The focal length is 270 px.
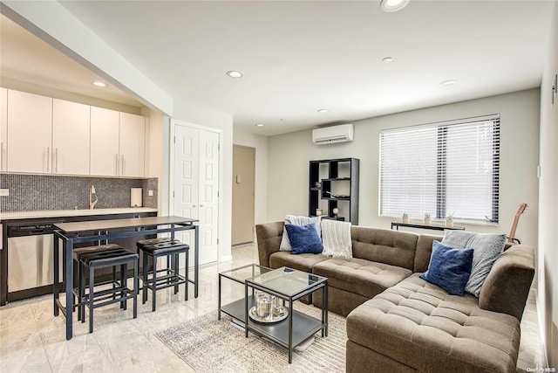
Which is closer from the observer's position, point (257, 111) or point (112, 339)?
point (112, 339)

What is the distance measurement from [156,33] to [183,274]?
307cm

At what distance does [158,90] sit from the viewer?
3.37m

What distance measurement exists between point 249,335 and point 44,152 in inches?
126

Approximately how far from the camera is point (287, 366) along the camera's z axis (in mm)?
1869

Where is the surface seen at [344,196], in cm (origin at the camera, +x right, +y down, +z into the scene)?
(120, 19, 484)

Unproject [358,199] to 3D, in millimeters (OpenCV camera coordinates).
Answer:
(1440, 236, 4801)

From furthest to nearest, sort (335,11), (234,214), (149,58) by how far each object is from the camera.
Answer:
(234,214), (149,58), (335,11)

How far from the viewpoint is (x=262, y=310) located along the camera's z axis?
2332mm

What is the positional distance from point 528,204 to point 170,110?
15.6 feet

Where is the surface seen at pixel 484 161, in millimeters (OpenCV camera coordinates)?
(2732, -336, 3539)

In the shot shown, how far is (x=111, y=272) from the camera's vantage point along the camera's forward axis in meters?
3.42

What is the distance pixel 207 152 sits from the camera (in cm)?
433

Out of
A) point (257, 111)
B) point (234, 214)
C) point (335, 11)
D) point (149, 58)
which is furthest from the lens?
point (234, 214)

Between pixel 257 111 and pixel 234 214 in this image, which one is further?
pixel 234 214

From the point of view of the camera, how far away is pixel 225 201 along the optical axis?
461 centimetres

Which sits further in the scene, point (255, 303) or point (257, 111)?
point (257, 111)

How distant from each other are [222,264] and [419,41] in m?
3.92

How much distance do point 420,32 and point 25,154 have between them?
13.8 feet

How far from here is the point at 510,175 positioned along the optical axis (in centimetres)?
332

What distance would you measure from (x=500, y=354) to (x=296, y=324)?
1.34 metres

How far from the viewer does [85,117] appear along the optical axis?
3.51 m

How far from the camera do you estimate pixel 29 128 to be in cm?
308
